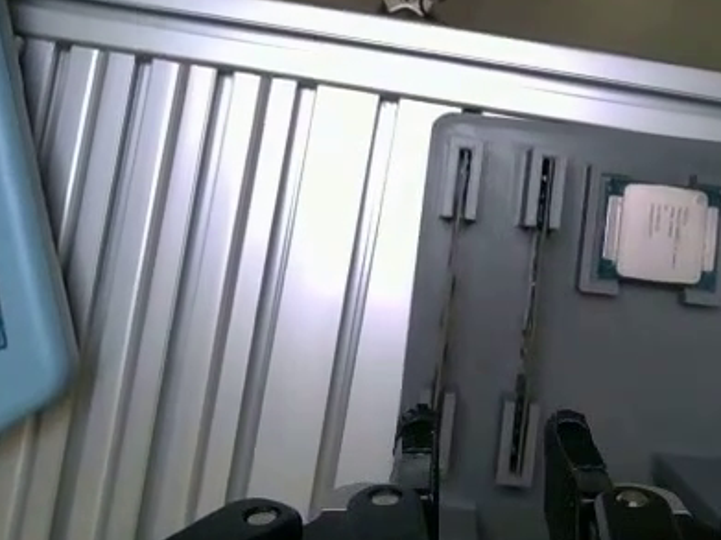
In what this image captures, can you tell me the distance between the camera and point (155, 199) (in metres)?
0.351

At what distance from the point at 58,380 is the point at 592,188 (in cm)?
24.4

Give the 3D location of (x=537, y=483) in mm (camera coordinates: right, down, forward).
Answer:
(79, 95, 323)

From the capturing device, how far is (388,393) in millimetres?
341

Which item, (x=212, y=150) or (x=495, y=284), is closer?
(x=495, y=284)

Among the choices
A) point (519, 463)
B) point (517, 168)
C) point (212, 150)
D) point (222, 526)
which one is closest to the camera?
point (222, 526)

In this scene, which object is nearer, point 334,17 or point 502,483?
point 502,483

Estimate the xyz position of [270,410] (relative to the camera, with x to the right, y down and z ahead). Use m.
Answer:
(-0.041, 0.065, 0.347)

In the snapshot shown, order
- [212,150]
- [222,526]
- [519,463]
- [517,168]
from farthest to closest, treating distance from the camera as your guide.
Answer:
1. [212,150]
2. [517,168]
3. [519,463]
4. [222,526]

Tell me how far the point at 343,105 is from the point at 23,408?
0.626 feet

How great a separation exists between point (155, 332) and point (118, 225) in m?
0.054

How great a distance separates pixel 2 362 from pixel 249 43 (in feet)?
0.580

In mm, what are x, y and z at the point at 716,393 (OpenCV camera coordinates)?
(160, 56, 317)

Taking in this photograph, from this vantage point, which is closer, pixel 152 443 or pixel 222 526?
pixel 222 526

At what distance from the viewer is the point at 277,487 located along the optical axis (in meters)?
0.349

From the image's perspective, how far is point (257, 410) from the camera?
0.350 meters

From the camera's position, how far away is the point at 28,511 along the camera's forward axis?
14.16 inches

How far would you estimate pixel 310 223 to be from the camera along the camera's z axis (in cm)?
34.4

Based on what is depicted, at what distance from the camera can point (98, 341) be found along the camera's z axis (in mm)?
355

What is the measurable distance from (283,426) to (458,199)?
0.440 ft

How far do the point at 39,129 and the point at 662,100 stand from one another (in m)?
0.297

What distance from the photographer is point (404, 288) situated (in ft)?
1.111

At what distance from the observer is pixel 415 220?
33.8 centimetres
